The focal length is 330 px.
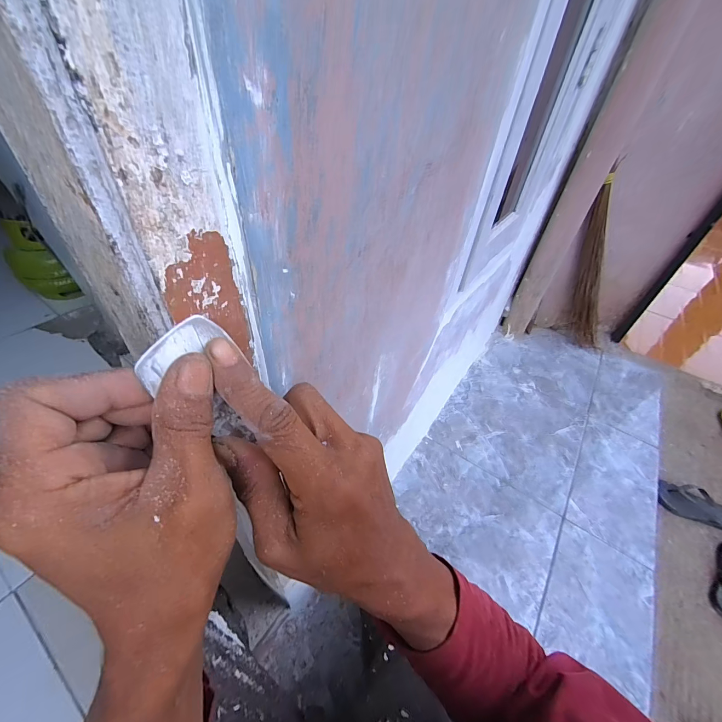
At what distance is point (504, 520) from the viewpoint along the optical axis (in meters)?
0.811

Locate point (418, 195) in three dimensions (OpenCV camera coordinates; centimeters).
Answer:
(5.2, -15.0, 29.8)

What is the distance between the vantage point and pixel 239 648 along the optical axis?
451 millimetres

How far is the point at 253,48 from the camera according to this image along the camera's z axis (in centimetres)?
12.9

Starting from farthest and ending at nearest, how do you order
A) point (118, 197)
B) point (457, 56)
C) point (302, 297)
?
1. point (457, 56)
2. point (302, 297)
3. point (118, 197)

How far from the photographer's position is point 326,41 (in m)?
0.153

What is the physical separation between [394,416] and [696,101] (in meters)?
1.155

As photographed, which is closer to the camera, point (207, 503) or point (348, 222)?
point (207, 503)

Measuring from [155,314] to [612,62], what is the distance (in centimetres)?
121.2

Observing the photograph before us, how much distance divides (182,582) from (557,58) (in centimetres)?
81.9

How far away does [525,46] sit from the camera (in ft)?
1.161

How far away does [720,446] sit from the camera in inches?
41.29

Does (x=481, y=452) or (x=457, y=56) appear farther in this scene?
(x=481, y=452)

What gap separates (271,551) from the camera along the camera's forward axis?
0.557 feet

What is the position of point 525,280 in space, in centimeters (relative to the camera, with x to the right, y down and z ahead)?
(58.5, -28.6, 117.8)

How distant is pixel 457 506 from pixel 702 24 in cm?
129.8

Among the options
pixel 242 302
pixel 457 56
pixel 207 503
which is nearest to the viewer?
pixel 207 503

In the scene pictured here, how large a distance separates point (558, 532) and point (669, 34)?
3.822 feet

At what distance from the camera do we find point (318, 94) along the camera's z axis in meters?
0.162

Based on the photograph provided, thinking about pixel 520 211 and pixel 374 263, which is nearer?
pixel 374 263

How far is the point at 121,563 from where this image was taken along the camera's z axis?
126mm

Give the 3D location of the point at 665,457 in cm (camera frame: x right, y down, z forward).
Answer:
(99.1, 31.5, 107.6)
